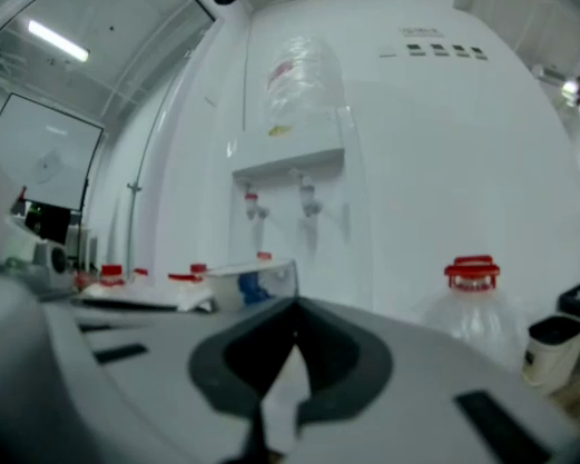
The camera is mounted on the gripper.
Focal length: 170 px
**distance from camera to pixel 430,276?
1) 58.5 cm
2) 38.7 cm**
2

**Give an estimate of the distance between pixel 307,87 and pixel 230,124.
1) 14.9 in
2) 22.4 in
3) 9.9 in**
2

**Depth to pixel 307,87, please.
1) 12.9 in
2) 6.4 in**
1

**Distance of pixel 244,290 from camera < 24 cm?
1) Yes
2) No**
1

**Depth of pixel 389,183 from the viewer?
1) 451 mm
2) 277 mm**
1

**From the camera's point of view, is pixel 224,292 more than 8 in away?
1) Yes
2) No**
2

